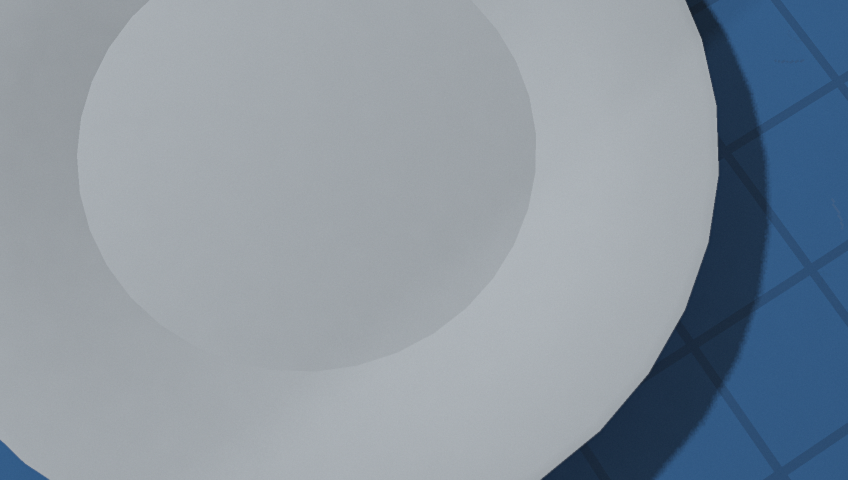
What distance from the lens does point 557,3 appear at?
1.211 ft

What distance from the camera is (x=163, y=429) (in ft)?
1.088

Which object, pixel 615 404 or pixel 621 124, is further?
pixel 621 124

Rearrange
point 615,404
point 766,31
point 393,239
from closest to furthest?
point 615,404 < point 393,239 < point 766,31

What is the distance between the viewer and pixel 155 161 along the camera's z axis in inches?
14.19

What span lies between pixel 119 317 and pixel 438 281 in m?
0.091

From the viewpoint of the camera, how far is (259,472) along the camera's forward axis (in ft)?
1.075

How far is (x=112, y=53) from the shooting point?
1.211 feet

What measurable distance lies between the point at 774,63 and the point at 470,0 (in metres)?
0.096

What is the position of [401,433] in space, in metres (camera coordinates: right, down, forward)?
(-0.006, 0.053, 0.333)

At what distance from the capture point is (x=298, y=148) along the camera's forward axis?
36.2 centimetres

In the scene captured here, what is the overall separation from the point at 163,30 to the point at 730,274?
0.185m

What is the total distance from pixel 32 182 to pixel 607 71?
17.2cm

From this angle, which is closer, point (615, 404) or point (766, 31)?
point (615, 404)

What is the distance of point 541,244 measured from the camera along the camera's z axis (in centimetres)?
35.3

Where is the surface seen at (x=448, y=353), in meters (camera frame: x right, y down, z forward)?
(0.007, 0.032, 0.345)

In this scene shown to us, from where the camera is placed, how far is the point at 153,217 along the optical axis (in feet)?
1.168

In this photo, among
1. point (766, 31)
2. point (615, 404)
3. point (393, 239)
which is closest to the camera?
point (615, 404)

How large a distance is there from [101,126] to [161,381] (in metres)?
0.080

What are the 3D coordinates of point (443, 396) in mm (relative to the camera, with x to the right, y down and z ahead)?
(5, 43, 338)

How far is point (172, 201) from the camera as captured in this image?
1.173 feet

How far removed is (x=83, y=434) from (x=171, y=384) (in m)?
0.027
